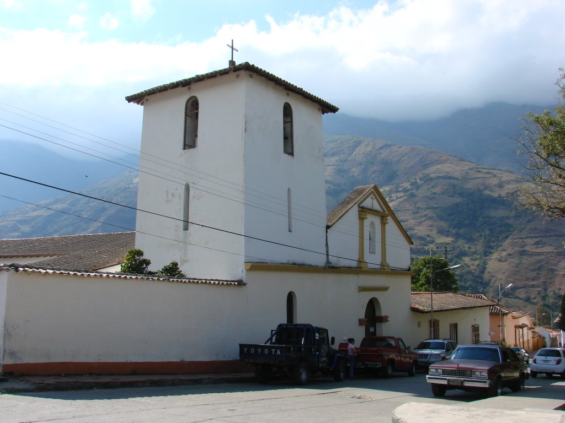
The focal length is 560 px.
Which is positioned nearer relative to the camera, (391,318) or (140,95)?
(140,95)

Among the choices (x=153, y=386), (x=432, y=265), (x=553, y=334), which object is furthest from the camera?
(x=553, y=334)

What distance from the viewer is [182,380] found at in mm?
15477

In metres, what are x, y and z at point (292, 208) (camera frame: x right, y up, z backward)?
(0.43, 0.13, -23.50)

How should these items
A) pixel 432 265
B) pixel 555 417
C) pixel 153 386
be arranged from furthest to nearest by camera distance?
pixel 432 265 → pixel 153 386 → pixel 555 417

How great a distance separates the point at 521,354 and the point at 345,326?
957 cm

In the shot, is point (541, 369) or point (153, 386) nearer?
point (153, 386)

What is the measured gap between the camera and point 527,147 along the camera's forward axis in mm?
18281

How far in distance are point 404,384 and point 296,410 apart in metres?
8.36

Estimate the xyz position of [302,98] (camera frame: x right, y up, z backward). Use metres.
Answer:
(0.89, 5.01, -24.86)

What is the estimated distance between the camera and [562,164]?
59.9 feet

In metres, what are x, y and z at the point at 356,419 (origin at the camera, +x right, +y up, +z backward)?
(1.39, -3.91, -10.52)

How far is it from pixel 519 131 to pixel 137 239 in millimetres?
15467

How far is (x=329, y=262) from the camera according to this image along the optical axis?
2536 centimetres

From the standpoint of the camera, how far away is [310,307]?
23250mm

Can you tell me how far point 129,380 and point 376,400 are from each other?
20.4 feet

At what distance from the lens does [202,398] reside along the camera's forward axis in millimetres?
12422

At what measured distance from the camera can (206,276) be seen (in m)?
21.1

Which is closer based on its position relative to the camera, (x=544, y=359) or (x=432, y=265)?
(x=544, y=359)

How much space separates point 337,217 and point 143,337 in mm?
12373

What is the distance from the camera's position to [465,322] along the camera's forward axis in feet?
127

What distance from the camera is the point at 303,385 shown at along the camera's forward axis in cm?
1698

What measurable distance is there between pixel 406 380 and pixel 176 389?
377 inches
